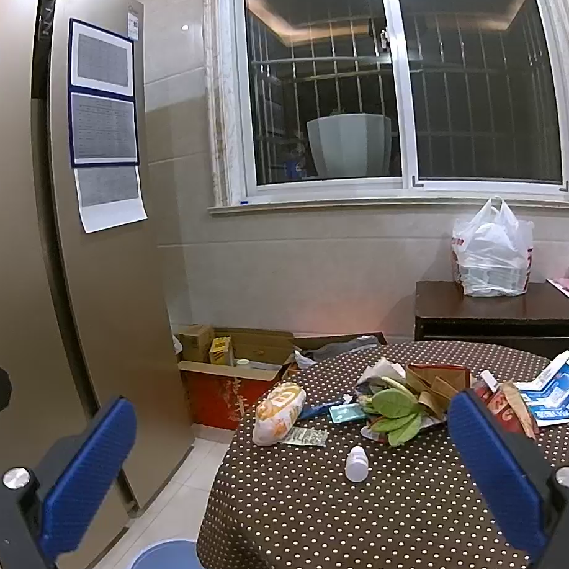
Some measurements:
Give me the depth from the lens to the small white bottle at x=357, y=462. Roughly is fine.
The distance between the lens and the small white bottle at x=357, y=462 is 37 cm.

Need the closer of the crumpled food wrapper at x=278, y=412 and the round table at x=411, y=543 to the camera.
Of the crumpled food wrapper at x=278, y=412 and the round table at x=411, y=543, the shallower in depth is the round table.

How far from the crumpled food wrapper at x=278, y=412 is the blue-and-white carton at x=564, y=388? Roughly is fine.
The estimated distance from the crumpled food wrapper at x=278, y=412 to the blue-and-white carton at x=564, y=388 is 41 cm.

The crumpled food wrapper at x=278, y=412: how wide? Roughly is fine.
The real width of the crumpled food wrapper at x=278, y=412 is roughly 5 cm.

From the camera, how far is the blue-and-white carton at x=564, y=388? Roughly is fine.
Relative to the camera, the blue-and-white carton at x=564, y=388 sits at a depth of 44 cm.

